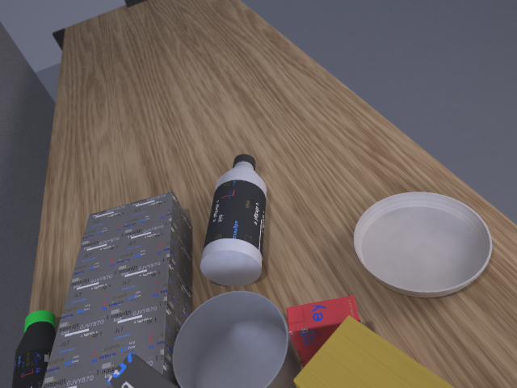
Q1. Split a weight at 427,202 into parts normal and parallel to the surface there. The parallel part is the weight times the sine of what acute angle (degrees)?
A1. 69

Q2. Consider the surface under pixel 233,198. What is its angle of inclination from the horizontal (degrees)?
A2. 7

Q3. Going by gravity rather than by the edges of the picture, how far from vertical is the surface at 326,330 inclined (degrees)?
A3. 1

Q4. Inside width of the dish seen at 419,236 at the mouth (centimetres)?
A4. 12.5

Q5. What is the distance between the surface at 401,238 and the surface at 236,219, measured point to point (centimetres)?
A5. 17.7

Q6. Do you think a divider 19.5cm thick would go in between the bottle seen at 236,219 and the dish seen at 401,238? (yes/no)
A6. No.

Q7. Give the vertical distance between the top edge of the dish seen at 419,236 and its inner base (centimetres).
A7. 1.6

